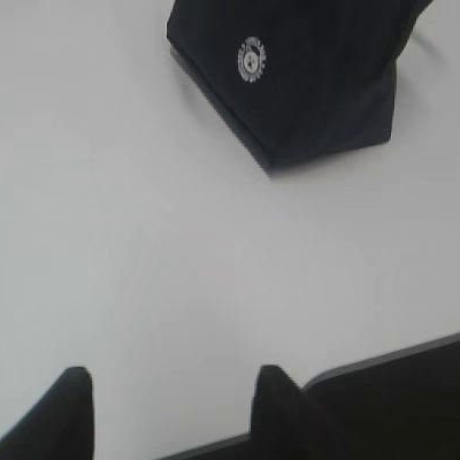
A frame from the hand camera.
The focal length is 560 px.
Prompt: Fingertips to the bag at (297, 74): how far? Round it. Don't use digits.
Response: fourteen inches

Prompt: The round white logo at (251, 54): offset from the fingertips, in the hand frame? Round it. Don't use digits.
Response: right by three inches, up by three inches and forward by fifteen inches

